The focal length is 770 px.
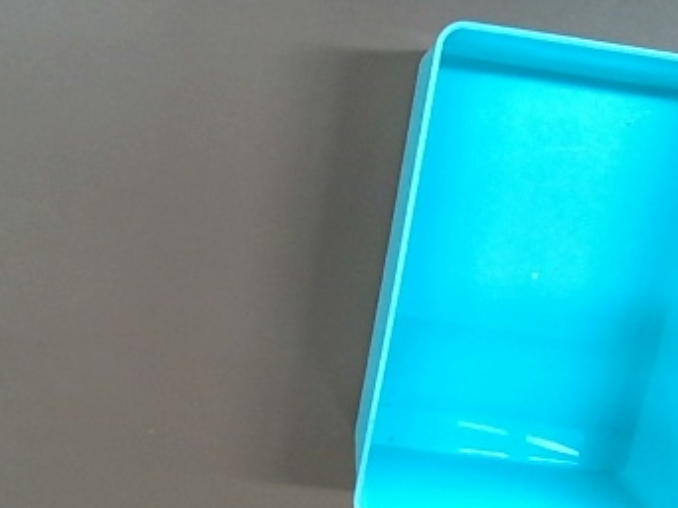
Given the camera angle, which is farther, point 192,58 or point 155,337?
point 155,337

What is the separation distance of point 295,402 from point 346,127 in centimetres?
21.2

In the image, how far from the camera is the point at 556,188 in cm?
57.2

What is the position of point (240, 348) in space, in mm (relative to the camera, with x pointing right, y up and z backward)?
(-76, -72, -577)

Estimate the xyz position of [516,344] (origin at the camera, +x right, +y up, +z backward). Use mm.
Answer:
(135, -70, -593)

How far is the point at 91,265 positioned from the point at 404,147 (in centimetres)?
24.4

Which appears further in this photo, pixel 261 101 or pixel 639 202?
pixel 639 202

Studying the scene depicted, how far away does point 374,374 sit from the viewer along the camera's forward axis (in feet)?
1.702

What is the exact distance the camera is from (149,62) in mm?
531

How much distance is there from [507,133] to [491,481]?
0.842 ft

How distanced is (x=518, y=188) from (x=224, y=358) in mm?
252

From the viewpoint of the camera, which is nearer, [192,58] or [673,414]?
[192,58]

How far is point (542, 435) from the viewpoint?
2.001ft

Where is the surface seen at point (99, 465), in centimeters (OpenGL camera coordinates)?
(-19.0, -16.8, -58.6)

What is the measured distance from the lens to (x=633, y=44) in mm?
556

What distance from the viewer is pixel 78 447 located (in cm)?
58.2

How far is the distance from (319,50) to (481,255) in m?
0.190

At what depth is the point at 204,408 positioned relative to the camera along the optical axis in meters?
0.584

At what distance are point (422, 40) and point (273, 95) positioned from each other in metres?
0.109

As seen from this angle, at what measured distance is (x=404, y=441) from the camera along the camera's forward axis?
0.602m

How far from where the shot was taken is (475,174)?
1.854 feet
